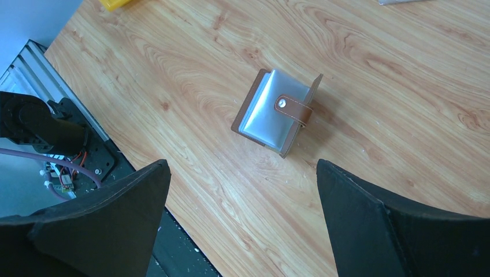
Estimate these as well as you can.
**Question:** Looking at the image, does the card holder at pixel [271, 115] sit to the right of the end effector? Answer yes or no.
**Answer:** Yes

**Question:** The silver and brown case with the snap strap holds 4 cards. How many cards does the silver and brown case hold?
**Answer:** The silver and brown case holds 4 cards.

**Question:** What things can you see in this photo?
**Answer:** A small silver and brown case with a snap strap, a wood-grain tabletop, two dark gripper fingers, a metal rail with dark parts and wiring, and bits of a yellow object and a pale object at the top edge.

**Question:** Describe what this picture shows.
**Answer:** A robot gripper's two dark fingers are held over a wood-grain table where a small silver and brown case with a snap strap lies, with a metal rail and some wiring off to the left.

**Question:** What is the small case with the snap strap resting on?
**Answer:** A wood-grain tabletop

